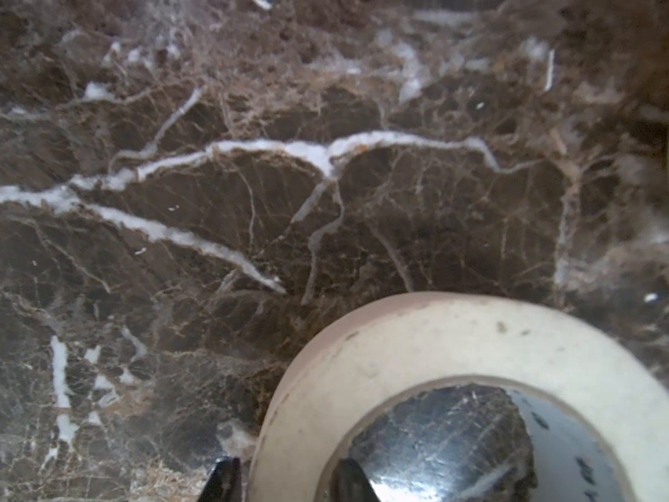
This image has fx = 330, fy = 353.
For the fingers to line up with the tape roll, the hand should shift 8 cm to the right.
